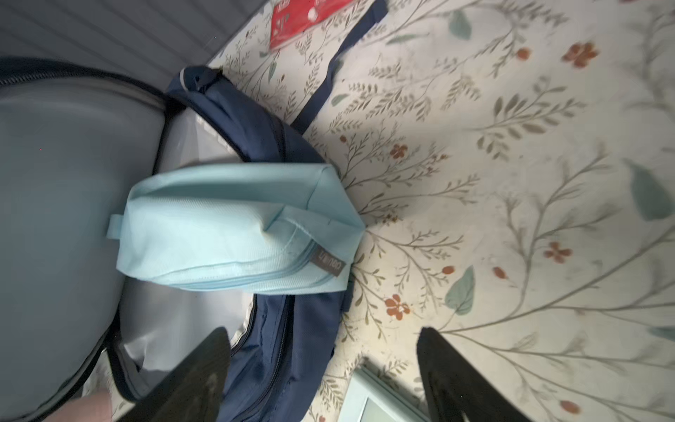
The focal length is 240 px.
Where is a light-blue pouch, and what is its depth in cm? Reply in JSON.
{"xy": [234, 234], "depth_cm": 13.7}
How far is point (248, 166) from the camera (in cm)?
17.3
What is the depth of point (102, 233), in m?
0.232
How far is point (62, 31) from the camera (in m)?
0.428
